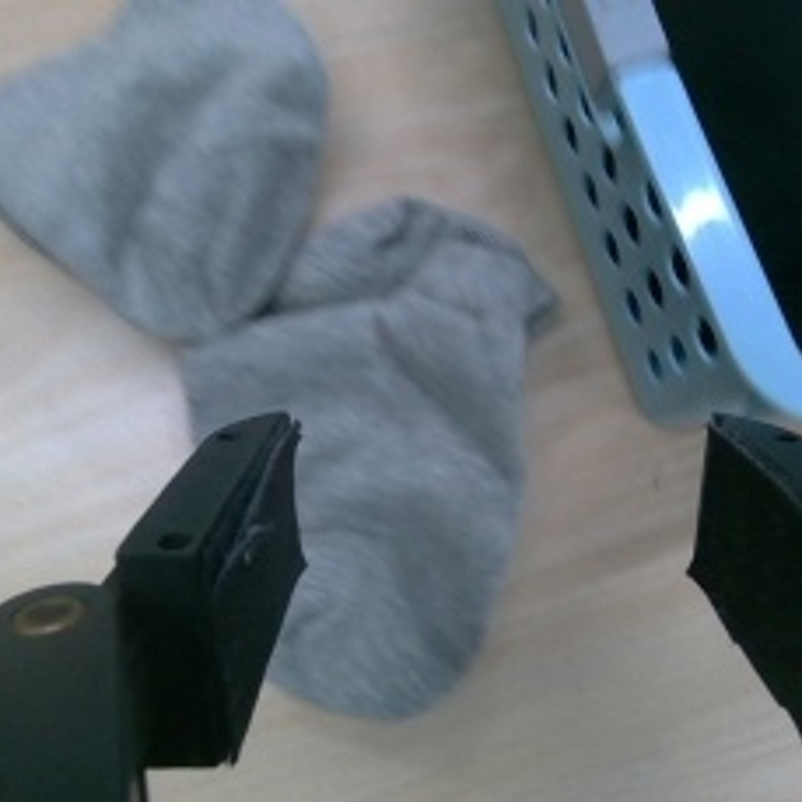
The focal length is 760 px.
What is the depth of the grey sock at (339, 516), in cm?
19.3
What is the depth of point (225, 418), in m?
0.19
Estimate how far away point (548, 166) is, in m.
0.21
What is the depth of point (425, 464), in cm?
19.1
